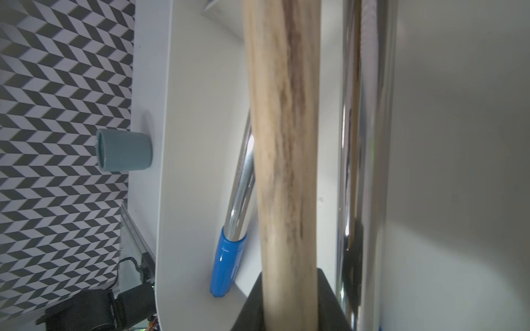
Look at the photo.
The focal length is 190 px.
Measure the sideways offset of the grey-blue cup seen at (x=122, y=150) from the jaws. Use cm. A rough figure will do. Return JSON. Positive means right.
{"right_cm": -28}

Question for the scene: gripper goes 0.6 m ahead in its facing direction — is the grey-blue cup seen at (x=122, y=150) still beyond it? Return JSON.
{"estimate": false}

